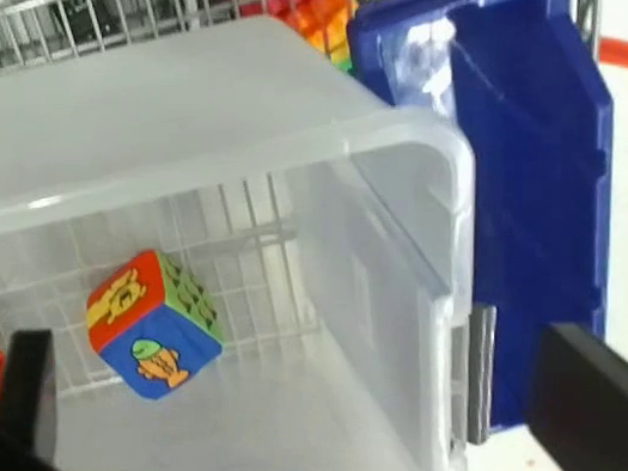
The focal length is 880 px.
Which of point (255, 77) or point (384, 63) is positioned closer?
point (255, 77)

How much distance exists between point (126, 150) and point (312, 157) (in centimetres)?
10.6

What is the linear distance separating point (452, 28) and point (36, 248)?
0.37 metres

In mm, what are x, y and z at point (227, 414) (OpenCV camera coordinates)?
(-81, 170, 829)

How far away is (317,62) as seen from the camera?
57.1cm

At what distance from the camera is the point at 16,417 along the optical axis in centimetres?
12.0

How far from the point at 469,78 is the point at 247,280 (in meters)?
0.24

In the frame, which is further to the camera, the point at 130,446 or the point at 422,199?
the point at 130,446

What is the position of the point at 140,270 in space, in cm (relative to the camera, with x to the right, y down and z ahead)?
(-14.2, 2.9, 71.0)

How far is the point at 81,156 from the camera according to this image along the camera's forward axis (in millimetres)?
485

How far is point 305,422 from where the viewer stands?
0.82 meters

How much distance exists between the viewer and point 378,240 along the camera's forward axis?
1.944 feet

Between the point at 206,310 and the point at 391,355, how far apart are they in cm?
17.2

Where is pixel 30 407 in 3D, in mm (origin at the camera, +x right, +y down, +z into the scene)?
(-41, 25, 122)

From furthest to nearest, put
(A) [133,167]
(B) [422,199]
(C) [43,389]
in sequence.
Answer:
(B) [422,199] → (A) [133,167] → (C) [43,389]

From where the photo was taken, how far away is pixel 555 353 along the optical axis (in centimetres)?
16.5

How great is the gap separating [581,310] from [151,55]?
1.283 feet

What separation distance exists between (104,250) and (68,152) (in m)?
0.23

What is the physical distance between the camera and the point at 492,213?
2.590ft

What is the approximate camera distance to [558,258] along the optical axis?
0.74 m

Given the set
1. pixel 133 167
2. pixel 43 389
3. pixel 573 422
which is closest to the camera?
pixel 43 389

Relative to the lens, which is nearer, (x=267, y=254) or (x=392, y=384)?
(x=392, y=384)

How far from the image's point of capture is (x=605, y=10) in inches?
66.87
